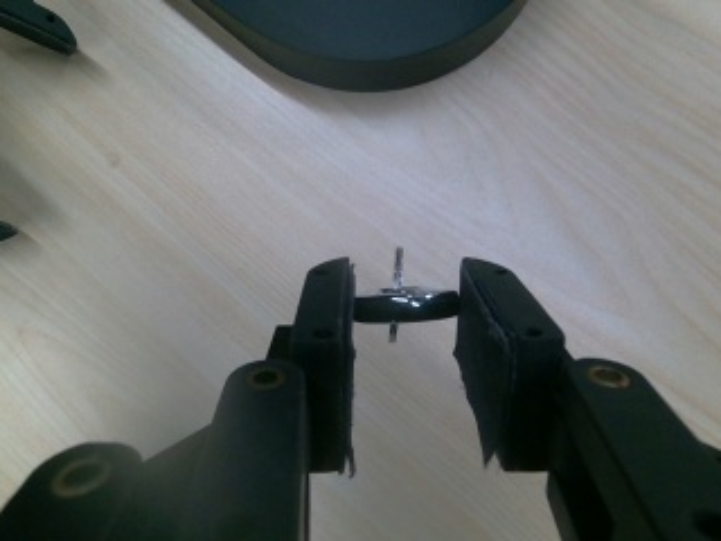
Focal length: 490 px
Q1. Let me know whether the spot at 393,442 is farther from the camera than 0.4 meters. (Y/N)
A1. N.

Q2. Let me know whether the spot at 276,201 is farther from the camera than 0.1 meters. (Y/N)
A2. Y.

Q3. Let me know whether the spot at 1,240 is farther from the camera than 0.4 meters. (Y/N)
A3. N.

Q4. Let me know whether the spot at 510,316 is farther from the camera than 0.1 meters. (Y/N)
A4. N.

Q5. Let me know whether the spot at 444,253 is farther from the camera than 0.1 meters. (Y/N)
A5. Y.

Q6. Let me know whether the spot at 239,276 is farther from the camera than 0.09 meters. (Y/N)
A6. Y.

